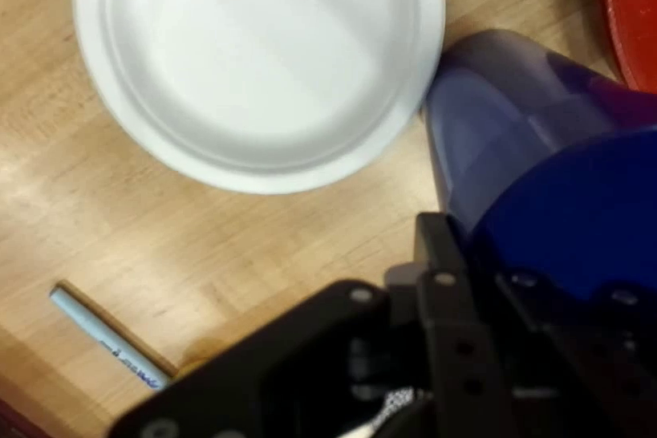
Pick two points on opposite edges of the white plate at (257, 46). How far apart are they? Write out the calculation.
Physical size ≈ 15.4 cm
Edge pixels: (79, 48), (442, 48)
Apparent size = 442 - 79 = 363 px
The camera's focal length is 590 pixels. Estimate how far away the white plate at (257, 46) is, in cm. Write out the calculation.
Distance from the camera = focal length * physical size / apparent size = 590 * 15.4 / 363 = 25.0 cm
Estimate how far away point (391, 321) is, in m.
0.120
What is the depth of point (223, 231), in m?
0.310
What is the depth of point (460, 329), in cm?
10.2
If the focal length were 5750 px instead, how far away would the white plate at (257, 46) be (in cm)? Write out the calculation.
Distance from the camera = focal length * physical size / apparent size = 5750 * 15.4 / 363 = 243.9 cm
